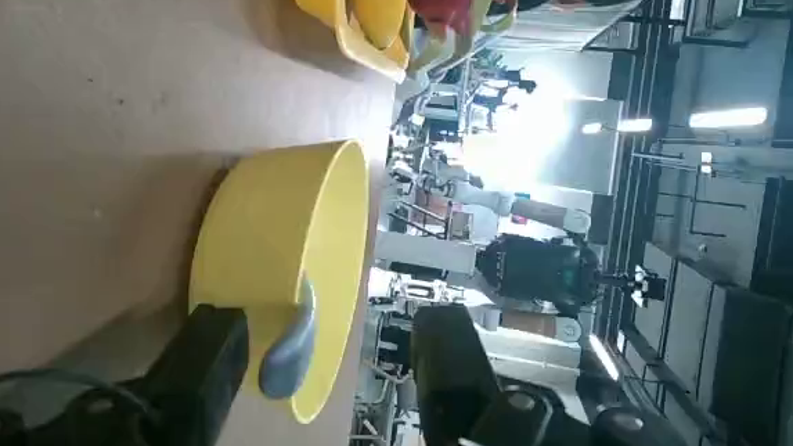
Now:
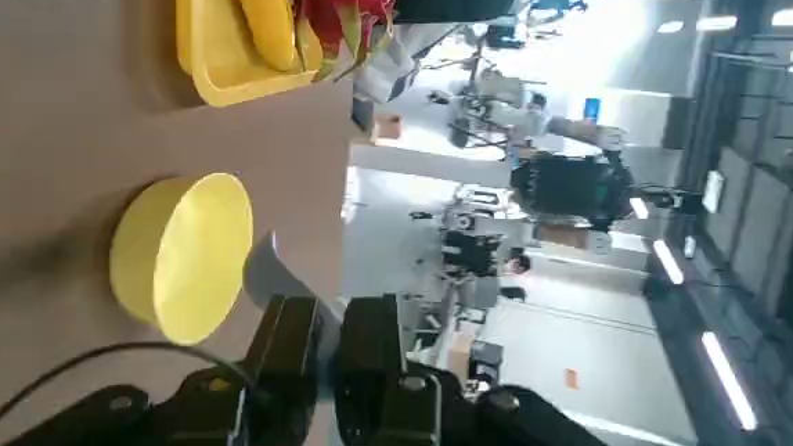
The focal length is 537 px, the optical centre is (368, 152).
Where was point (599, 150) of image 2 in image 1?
[564, 232]
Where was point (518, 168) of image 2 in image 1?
[483, 250]
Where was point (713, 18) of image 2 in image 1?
[630, 121]
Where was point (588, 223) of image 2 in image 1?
[555, 309]
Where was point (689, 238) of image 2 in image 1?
[620, 333]
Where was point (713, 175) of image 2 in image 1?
[639, 268]
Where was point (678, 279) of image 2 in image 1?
[614, 374]
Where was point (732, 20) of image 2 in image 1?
[648, 122]
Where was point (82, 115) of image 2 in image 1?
out of view
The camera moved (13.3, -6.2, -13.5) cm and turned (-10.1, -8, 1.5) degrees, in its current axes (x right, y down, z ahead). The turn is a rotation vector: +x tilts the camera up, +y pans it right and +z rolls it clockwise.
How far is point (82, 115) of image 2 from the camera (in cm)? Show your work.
Match in image 1: out of view, so can't triangulate
Estimated depth ≈ 31.0 cm
